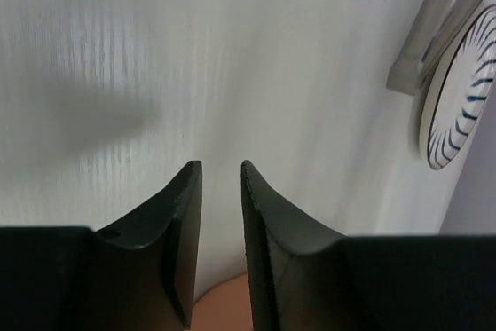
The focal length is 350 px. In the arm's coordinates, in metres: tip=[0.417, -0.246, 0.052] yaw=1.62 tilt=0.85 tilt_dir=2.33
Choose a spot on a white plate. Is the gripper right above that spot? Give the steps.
White plate: at (463, 77)
Going straight down, the gripper lands at: (172, 144)
Gap right in the image: about 0.425 m
Gap up in the image: about -0.029 m (measured in the arm's xy plane; from this camera angle, the point appears above the landing spot)
Image right, in the arm's axes = (cos(yaw), sin(yaw)) = (cos(1.62), sin(1.62)) = (-0.049, 0.999)
Image up, in the arm's axes = (-sin(yaw), cos(yaw)) = (-0.999, -0.049)
Move = gap right * image right + gap up * image up = 0.425 * (-0.049, 0.999) + (-0.029) * (-0.999, -0.049) = (0.008, 0.426) m
Target = tip + move = (0.417, -0.246) + (0.008, 0.426) = (0.425, 0.180) m
Length of the move = sqrt(0.008^2 + 0.426^2) = 0.426 m
Lined up (within 0.02 m)? 0.426 >= 0.02, so no
